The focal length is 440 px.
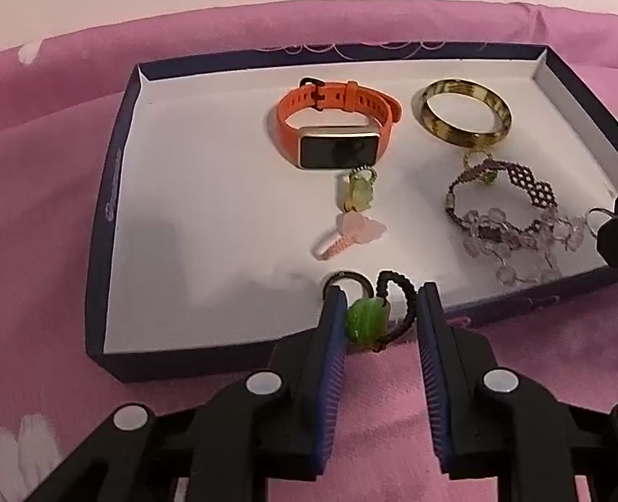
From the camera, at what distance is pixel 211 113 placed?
0.260 metres

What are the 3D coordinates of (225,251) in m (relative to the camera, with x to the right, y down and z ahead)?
(-0.039, 0.001, 0.207)

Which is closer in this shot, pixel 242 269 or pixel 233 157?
pixel 242 269

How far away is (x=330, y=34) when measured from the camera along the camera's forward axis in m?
0.305

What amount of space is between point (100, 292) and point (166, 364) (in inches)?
1.60

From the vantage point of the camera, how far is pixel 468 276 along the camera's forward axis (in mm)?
199

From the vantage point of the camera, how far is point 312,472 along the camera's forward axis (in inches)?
2.89

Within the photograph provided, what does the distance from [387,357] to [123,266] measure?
12.3 centimetres

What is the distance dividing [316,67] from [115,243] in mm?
166

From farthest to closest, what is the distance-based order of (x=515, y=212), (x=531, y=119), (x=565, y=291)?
(x=531, y=119)
(x=515, y=212)
(x=565, y=291)

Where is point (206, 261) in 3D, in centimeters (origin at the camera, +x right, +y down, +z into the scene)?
(-4.8, 0.6, 20.3)

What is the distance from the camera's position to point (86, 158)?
244 millimetres

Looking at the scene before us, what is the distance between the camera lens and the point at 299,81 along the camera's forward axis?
10.69 inches

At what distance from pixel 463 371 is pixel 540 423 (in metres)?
0.022

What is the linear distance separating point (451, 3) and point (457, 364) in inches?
13.02

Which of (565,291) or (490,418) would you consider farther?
(565,291)

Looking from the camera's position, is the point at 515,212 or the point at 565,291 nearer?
the point at 565,291

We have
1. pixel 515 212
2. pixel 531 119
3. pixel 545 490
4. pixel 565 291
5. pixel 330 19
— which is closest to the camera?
pixel 545 490

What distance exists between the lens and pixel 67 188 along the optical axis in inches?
9.15

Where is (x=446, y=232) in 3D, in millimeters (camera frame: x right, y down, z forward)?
(68, -9, 214)

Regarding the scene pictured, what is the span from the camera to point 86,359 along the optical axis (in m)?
0.176

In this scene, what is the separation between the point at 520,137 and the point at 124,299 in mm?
247

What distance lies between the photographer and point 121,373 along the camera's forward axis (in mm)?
161
